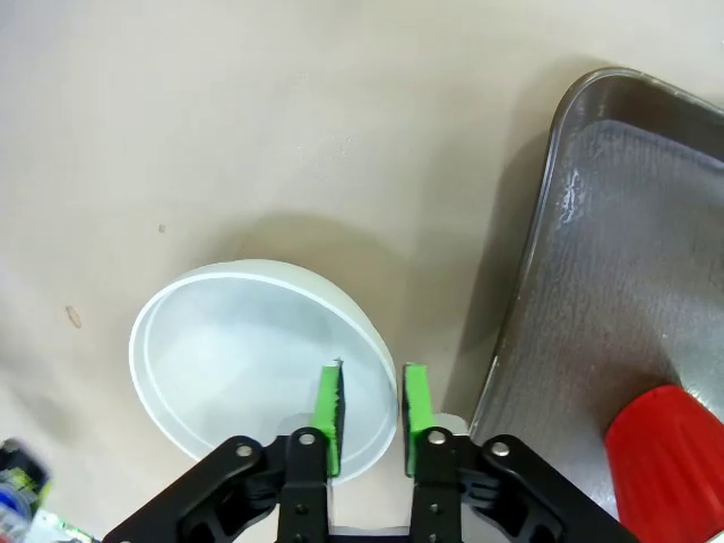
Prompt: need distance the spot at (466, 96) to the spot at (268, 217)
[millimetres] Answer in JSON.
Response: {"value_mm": 96}

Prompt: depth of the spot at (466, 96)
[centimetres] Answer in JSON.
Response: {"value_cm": 14.4}

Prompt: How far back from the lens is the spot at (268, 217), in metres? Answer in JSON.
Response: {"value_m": 0.172}

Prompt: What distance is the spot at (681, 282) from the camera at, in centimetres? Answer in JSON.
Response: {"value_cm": 16.4}

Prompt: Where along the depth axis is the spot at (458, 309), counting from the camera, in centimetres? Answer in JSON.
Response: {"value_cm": 18.3}

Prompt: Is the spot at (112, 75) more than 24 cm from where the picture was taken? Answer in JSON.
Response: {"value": false}

